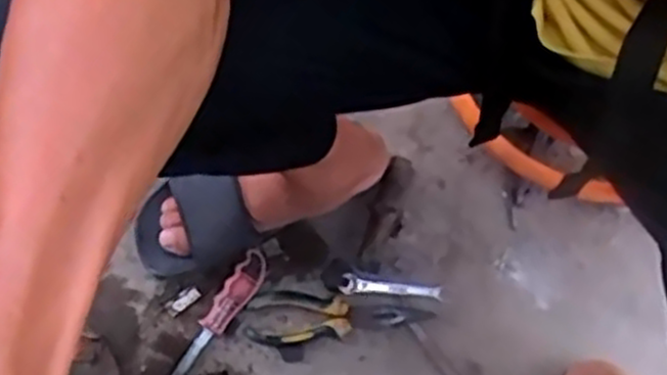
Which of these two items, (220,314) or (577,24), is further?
(220,314)

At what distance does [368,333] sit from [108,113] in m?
0.573

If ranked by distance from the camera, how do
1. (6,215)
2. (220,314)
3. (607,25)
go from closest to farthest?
(6,215) < (607,25) < (220,314)

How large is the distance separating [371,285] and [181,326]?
20.6cm

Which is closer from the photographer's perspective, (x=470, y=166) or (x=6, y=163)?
(x=6, y=163)

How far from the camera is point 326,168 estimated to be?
732mm

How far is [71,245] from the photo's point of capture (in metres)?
0.303

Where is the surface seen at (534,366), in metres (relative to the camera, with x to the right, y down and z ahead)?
(0.208, 0.186, 0.842)

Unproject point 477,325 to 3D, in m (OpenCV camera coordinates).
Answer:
(0.150, 0.145, 0.849)

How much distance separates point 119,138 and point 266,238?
0.541 m

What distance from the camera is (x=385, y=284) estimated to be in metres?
0.847

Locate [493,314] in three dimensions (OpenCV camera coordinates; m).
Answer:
(0.169, 0.134, 0.855)

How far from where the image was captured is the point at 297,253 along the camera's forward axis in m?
0.867

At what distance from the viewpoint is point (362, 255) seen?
84.9 cm

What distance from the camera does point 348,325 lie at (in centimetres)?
82.6

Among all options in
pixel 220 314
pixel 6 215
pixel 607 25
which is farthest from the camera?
pixel 220 314

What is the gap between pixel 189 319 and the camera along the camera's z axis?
83.7 cm

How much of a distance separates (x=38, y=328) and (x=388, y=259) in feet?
1.938

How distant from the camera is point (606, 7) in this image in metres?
0.492

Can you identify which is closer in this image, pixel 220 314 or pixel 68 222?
pixel 68 222

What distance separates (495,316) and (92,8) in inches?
25.23

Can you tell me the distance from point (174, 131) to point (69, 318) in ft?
0.314

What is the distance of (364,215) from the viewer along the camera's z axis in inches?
34.48
